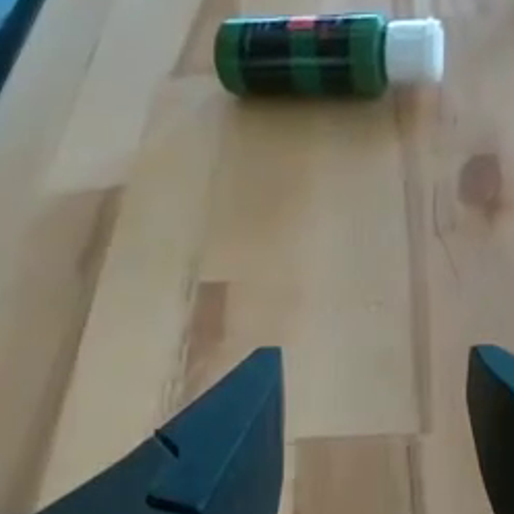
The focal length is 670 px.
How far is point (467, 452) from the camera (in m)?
0.203
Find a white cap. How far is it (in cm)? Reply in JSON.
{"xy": [415, 52], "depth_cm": 27.8}
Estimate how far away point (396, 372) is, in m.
0.223
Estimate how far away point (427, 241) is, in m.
0.252
